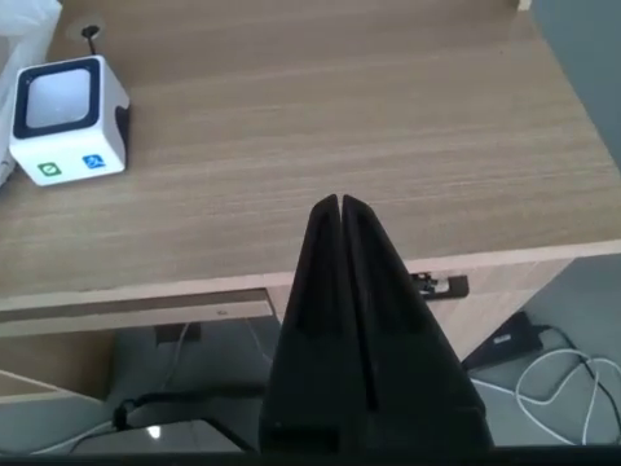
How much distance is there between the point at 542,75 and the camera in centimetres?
49.0

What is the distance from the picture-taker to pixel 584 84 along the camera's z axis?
1545 mm

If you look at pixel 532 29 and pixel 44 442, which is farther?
pixel 44 442

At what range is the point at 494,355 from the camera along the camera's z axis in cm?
103.6

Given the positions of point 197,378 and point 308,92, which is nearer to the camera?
point 308,92

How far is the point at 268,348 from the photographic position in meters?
1.022

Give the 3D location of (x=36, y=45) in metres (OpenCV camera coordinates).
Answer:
(-0.317, -0.217, 0.478)

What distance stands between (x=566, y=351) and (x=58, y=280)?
3.693 ft

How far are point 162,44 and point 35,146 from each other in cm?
22.6

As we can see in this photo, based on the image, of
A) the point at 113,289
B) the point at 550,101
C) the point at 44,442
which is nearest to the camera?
the point at 113,289

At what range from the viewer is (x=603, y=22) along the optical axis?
5.698 ft

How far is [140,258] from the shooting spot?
0.377 metres

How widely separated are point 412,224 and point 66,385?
2.794ft

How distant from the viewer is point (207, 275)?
36.9cm

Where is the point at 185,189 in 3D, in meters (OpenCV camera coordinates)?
(-0.123, -0.043, 0.414)

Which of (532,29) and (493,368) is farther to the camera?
(493,368)

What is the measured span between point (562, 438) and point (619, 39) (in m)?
1.563

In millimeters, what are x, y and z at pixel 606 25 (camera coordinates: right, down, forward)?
(1202, -846, 1727)

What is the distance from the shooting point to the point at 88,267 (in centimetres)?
37.4

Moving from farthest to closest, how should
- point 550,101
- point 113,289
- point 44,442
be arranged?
point 44,442
point 550,101
point 113,289

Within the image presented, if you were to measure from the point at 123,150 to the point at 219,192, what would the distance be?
4.59 inches

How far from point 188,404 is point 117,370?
20.0cm

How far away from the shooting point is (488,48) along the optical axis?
0.518 metres
